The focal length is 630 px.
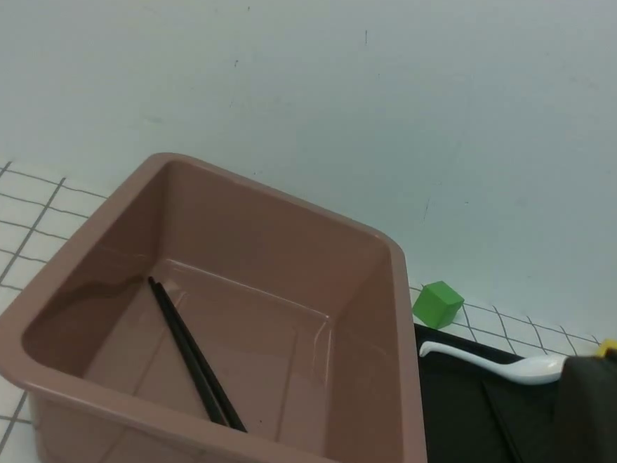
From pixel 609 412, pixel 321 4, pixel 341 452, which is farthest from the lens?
pixel 321 4

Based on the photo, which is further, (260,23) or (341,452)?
(260,23)

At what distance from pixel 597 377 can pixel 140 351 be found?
1.344 feet

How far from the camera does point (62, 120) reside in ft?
2.009

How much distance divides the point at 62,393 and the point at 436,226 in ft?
1.542

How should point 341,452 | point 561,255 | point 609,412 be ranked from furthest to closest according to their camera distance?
point 561,255, point 341,452, point 609,412

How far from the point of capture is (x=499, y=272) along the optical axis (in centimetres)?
72.2

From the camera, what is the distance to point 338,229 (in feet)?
1.852

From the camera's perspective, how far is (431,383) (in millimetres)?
549

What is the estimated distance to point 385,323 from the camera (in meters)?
0.472

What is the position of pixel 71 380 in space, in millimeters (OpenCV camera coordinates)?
(-109, 69, 303)

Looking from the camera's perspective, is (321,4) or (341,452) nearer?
(341,452)

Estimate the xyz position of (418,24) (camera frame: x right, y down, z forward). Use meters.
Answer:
(0.099, -0.186, 0.570)

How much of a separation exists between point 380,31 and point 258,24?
0.357 ft

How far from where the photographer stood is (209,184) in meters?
0.554

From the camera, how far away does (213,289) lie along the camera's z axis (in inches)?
22.44

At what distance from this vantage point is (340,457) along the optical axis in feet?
1.370

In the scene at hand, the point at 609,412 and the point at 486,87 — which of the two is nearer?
the point at 609,412

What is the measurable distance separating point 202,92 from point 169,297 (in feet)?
0.639

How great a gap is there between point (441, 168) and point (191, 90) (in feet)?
0.847

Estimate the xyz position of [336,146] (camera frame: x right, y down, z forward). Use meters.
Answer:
(0.028, -0.084, 0.630)

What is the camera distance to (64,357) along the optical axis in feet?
1.257

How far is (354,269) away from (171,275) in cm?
16.2
